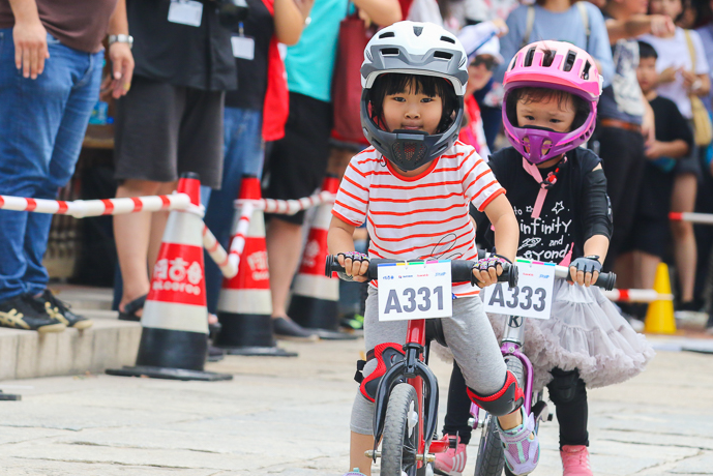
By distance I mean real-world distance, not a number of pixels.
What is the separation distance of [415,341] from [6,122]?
444cm

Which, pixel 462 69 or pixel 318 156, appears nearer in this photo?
pixel 462 69

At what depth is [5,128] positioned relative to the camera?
1159cm

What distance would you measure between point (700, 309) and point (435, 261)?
1712cm

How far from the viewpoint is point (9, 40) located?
1152 cm

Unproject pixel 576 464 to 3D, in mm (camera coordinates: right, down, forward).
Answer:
(703, 721, 8676)

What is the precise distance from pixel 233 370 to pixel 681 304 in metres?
9.60

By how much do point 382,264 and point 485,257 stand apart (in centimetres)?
28

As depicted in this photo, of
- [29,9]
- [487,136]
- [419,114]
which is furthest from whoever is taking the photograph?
[487,136]

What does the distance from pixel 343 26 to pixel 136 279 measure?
2.80m

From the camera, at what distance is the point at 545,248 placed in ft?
29.6

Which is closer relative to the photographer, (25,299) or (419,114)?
(419,114)

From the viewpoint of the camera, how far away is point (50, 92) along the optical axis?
1161 cm

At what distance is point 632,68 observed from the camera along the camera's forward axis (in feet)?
63.3

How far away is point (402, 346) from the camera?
25.3 ft

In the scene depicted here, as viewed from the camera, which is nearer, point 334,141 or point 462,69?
point 462,69

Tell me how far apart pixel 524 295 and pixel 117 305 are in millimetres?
6342

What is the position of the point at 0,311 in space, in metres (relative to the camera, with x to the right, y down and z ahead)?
(-1.57, 0.33, 11.99)

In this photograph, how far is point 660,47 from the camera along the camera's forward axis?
21379 millimetres

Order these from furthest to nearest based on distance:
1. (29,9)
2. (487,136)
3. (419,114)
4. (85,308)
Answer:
(487,136), (85,308), (29,9), (419,114)

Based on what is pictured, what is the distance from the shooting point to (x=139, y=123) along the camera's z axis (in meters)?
12.9

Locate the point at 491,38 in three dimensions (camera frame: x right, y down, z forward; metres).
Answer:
(0.85, -1.26, 17.17)

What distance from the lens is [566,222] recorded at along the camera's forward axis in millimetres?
8973
